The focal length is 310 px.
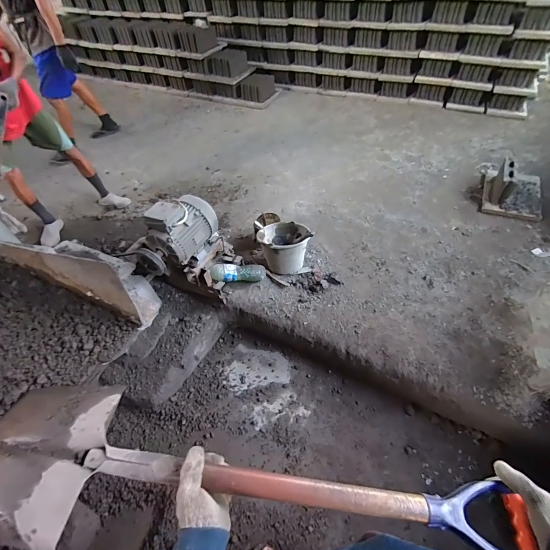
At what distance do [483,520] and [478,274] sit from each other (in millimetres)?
1229

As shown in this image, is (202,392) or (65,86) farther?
(65,86)

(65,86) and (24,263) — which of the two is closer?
(24,263)

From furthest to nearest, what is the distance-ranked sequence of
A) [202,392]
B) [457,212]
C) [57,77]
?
[57,77] → [457,212] → [202,392]

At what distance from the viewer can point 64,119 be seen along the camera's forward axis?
6.799 feet

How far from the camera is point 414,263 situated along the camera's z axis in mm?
1566

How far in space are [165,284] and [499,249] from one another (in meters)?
1.69

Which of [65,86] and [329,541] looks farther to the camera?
[65,86]

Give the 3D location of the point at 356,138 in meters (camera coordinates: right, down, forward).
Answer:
(0.566, -0.952, 2.141)

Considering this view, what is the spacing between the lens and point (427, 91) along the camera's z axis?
2.36 m

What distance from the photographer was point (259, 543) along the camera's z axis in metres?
1.04

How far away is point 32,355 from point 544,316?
1.65 metres

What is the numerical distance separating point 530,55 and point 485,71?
24.2 cm

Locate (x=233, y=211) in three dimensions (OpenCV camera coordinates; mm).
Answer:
(-266, -406, 1955)

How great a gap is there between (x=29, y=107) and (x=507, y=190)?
2.49 m

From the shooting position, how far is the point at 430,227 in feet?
5.61

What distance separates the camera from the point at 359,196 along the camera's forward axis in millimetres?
1895

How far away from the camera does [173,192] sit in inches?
80.63

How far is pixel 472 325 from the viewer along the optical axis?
1285 mm

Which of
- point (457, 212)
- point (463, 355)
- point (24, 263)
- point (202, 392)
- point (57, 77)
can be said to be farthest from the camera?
point (57, 77)

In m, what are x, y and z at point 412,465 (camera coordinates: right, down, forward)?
(0.509, 0.708, 1.138)

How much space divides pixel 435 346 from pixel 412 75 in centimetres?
214.1

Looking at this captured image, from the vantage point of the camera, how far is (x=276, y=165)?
2.13 meters
